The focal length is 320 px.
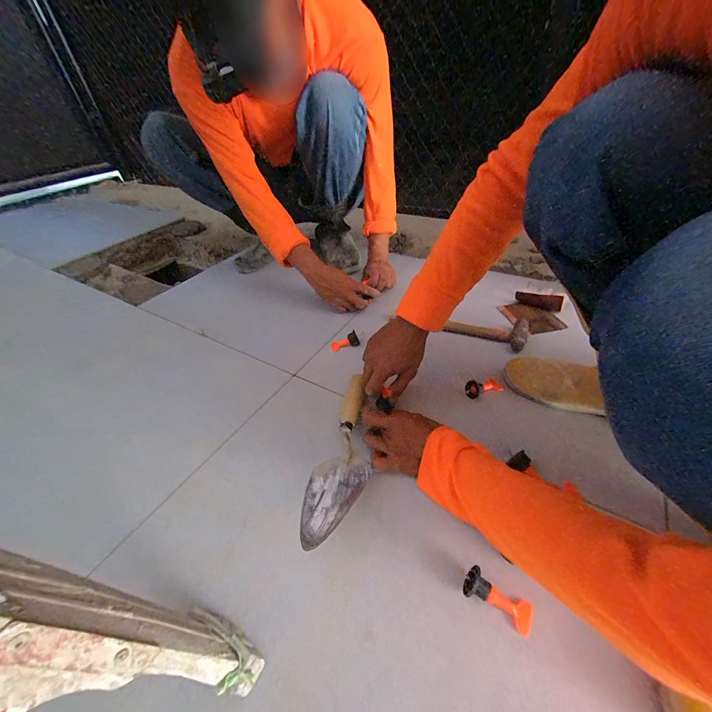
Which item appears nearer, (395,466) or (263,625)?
(263,625)

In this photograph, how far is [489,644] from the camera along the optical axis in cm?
32.5

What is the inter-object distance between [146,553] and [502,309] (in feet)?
2.635

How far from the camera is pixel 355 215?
1.099m

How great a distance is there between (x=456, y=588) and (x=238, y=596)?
0.832ft

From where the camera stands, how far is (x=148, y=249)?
4.442ft

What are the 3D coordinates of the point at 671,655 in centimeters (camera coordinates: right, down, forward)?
(16.6, 15.7, 16.6)

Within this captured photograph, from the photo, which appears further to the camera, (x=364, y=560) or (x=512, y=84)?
(x=512, y=84)

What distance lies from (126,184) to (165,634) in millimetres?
2832

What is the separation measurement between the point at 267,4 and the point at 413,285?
57.9 centimetres

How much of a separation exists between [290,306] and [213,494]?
0.559 metres

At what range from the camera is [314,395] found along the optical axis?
0.611 m

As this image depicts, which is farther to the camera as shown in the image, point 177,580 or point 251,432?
point 251,432

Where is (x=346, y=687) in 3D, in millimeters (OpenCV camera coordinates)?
(-10, 329, 313)

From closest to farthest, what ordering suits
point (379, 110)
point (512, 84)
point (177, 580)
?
point (177, 580)
point (379, 110)
point (512, 84)

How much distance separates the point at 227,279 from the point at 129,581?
78.8cm

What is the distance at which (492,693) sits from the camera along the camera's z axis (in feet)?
0.989

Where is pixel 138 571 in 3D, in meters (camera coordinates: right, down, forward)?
(-0.272, 0.270, 0.395)

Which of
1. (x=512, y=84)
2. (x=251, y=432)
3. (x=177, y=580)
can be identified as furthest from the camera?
(x=512, y=84)

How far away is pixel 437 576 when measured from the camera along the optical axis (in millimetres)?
372

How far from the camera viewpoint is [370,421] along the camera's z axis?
0.487 meters

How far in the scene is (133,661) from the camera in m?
0.218

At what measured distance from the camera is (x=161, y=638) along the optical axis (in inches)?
9.53
